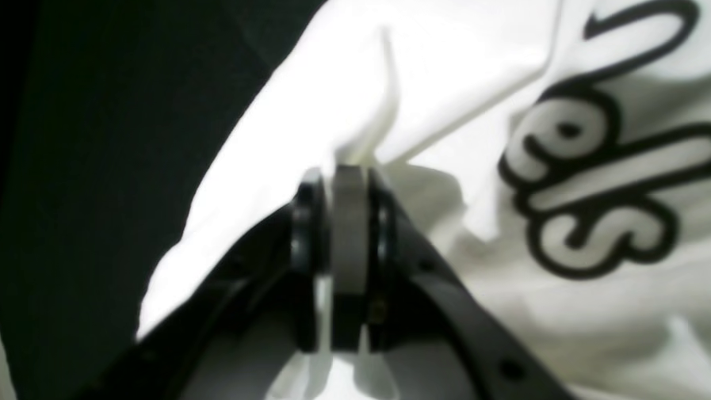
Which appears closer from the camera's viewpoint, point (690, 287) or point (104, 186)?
point (690, 287)

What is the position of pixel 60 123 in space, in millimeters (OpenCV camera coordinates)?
(-232, -60, 334)

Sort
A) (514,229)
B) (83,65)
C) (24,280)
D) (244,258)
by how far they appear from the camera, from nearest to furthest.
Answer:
1. (244,258)
2. (514,229)
3. (83,65)
4. (24,280)

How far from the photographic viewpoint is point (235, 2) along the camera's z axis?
0.186 meters

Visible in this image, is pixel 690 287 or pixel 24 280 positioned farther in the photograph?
pixel 24 280

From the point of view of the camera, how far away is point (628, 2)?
0.102 metres

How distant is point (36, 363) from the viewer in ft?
1.297

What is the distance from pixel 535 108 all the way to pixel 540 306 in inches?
2.05

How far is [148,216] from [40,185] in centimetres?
21.8

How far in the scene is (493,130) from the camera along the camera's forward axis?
4.82 inches

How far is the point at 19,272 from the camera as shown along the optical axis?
42.9 centimetres

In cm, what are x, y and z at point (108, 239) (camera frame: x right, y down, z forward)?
(-16.5, 2.7, 28.0)

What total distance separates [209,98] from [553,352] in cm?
17.1

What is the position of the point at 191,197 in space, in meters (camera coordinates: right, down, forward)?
(-0.081, -0.001, 0.211)

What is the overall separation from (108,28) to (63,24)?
0.086 metres

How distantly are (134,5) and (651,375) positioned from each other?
0.931ft

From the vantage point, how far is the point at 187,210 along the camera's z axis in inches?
8.42

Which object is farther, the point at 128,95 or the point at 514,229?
the point at 128,95

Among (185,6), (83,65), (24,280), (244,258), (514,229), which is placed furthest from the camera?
(24,280)

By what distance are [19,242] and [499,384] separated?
0.520 metres

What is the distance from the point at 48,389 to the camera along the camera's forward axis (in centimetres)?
37.2

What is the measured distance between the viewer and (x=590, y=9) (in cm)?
10.7

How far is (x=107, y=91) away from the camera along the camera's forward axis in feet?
0.891
